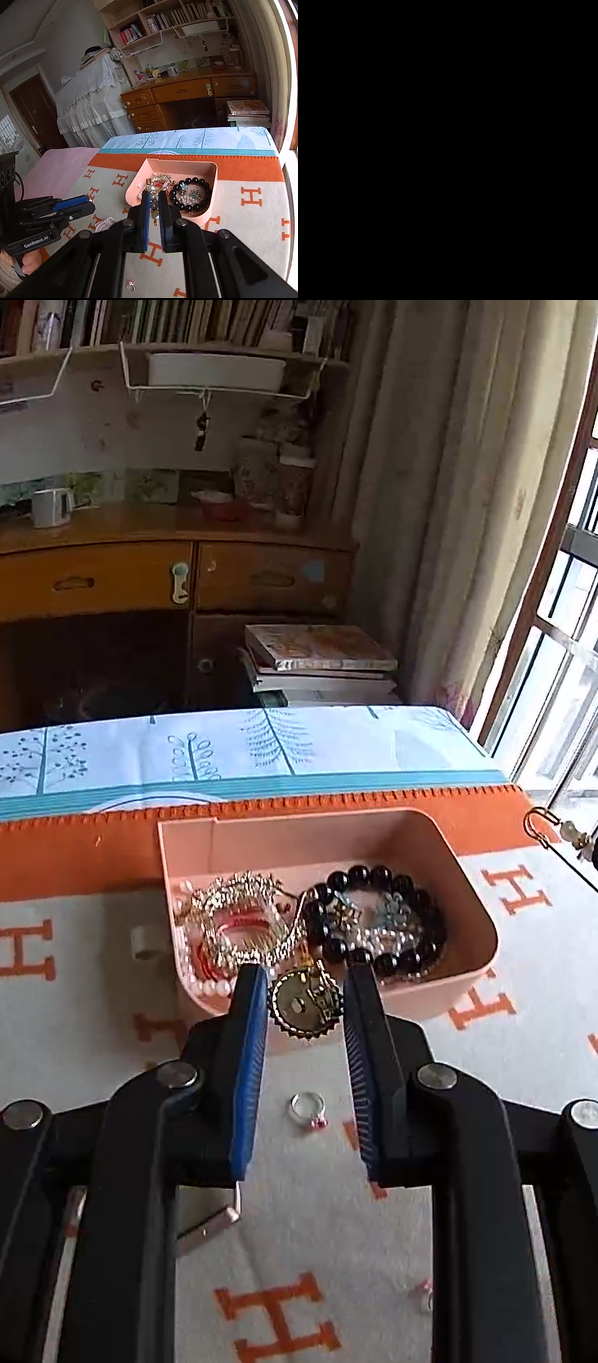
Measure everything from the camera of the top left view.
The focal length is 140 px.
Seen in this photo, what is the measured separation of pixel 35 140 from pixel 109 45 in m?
2.575

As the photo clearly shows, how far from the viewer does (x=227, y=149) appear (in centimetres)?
34.1

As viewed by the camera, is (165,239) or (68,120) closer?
(165,239)

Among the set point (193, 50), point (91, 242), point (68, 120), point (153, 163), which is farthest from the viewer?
point (68, 120)

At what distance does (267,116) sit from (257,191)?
619mm

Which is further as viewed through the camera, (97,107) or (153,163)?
(97,107)

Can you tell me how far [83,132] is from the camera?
5.787 ft

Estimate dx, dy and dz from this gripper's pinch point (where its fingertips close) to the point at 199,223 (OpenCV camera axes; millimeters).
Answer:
(82, 84, 81)

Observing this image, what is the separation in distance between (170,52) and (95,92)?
927 mm

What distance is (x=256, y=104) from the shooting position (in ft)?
2.068

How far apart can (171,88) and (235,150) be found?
860 mm

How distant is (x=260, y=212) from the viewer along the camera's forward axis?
0.579 ft

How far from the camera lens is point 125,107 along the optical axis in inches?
52.75

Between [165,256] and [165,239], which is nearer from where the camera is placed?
[165,239]

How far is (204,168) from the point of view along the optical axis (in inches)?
11.24

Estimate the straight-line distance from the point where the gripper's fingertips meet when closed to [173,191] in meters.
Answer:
0.173

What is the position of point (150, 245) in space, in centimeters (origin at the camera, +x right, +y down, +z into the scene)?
(0.2, 18.2, 22.0)

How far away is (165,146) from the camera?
0.457m

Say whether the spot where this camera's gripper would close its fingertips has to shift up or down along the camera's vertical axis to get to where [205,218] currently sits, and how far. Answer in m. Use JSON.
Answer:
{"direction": "down", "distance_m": 0.072}

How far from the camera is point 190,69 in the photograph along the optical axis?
3.915 ft

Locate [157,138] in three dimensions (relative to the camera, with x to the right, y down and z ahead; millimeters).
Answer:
(33, -39, 512)

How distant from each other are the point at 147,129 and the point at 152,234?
4.088 ft

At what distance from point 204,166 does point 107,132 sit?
1.425 meters

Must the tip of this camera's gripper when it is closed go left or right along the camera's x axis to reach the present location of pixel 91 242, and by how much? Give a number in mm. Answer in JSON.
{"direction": "left", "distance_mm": 37}

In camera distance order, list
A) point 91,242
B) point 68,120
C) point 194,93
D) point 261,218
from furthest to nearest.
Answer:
point 68,120, point 194,93, point 261,218, point 91,242

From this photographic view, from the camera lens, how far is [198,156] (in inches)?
14.17

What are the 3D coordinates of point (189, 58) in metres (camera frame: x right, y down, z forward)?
(0.423, -0.964, 1.217)
